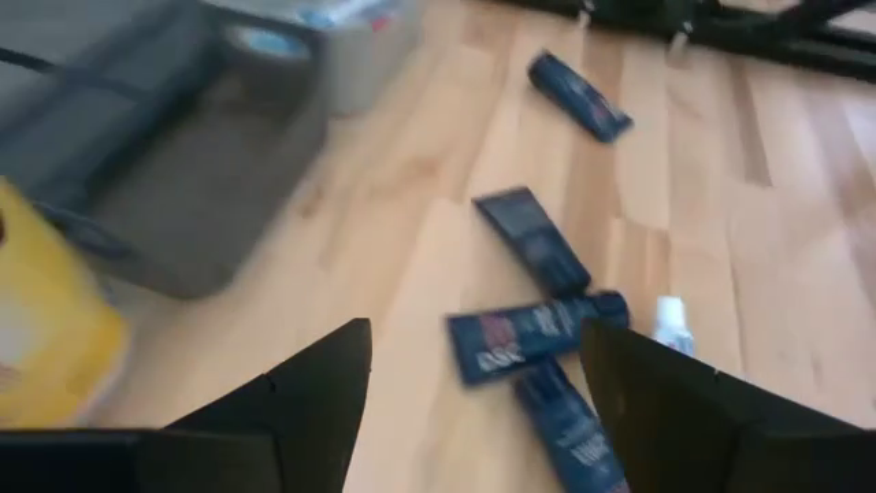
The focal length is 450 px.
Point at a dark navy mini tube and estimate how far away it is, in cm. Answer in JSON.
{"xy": [561, 84], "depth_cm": 40.2}
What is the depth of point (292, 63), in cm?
33.9
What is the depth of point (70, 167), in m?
0.296
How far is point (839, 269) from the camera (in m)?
0.321
